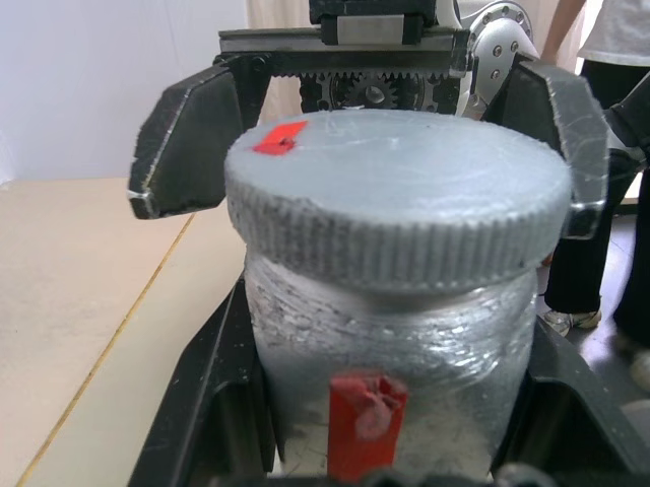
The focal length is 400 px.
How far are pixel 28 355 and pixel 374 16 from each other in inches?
14.48

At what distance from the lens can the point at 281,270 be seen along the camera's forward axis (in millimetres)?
55

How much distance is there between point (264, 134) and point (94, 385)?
30.3 cm

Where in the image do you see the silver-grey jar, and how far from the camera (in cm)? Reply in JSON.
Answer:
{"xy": [392, 344], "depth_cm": 5.3}

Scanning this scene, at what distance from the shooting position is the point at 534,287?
58 mm

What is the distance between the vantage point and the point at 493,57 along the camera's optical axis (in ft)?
0.698

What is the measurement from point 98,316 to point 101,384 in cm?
8.7

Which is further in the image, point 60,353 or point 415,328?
point 60,353

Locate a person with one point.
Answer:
[615, 155]

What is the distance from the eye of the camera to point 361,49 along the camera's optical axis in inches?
4.24

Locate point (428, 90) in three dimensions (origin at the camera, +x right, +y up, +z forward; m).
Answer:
(0.029, 0.044, 0.114)

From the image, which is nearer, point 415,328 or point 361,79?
point 415,328

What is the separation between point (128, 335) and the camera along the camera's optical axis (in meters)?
0.333

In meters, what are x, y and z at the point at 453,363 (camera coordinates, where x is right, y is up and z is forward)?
(0.017, -0.016, 0.054)

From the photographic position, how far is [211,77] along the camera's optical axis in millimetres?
87

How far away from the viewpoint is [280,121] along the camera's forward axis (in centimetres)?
6.7

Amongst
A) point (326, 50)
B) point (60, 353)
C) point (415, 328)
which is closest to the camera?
point (415, 328)

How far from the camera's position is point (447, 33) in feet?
0.330

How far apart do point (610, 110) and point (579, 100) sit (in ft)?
1.373
